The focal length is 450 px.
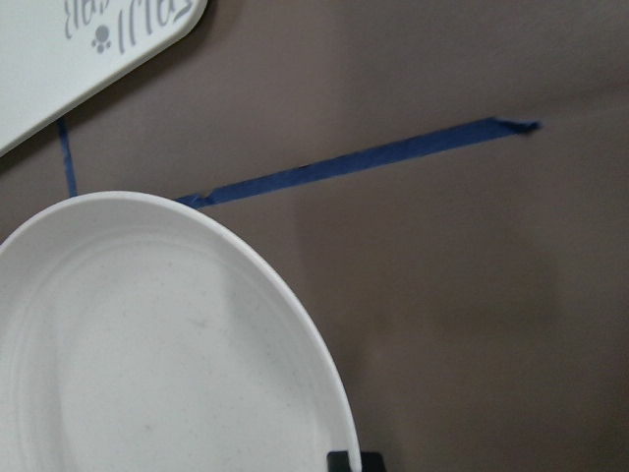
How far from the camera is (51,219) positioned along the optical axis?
0.637 feet

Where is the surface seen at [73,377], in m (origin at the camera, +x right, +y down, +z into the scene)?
(-0.119, 0.070, 0.223)

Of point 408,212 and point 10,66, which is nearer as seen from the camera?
point 408,212

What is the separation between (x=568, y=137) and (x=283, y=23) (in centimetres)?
15.9

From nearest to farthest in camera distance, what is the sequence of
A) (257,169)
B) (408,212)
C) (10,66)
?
(408,212) → (257,169) → (10,66)

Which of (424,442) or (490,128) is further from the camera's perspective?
(424,442)

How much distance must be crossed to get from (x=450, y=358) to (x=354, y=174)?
104mm

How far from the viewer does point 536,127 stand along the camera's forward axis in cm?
19.7

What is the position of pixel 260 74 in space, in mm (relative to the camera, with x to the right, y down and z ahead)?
(-32, -93, 263)

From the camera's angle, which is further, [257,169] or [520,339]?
[257,169]

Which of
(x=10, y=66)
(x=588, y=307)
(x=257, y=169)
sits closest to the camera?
(x=588, y=307)

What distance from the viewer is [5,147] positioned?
376 millimetres

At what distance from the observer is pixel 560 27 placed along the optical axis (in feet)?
0.622

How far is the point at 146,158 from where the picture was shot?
309 millimetres

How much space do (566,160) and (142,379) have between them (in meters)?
0.210

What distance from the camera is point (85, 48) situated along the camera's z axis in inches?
12.75

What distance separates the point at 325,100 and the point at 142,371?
0.535 ft

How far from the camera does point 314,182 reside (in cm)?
25.2

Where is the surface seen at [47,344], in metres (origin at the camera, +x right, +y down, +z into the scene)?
(-0.132, 0.054, 0.223)

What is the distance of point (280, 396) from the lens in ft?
0.621

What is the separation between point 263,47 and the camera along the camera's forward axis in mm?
261

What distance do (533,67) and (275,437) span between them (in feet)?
0.628

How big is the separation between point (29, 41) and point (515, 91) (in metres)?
0.362
